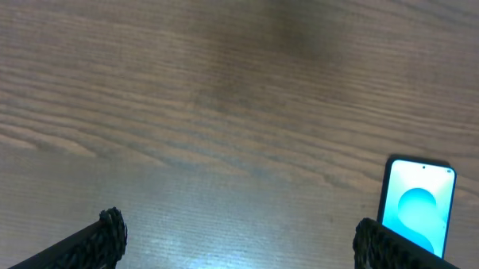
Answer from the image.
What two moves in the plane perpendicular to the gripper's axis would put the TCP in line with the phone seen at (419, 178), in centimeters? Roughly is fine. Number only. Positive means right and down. 19, 8
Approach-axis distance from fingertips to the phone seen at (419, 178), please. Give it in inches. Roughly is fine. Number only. 6
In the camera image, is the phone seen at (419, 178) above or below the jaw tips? above
